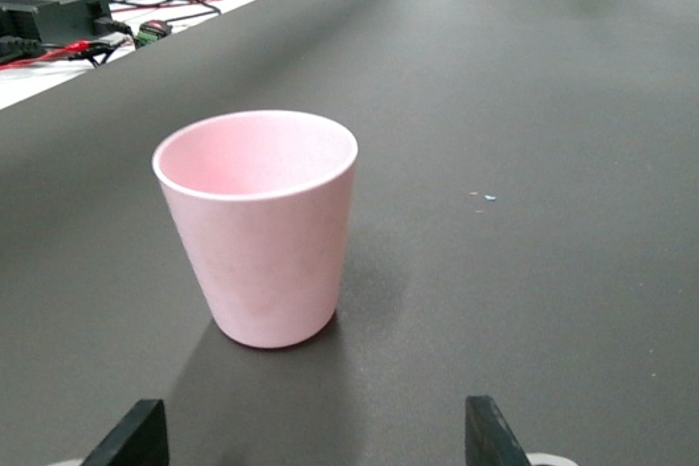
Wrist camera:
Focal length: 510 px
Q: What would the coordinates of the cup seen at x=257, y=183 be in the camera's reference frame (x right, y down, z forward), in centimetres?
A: (-4.2, -2.5, 23.3)
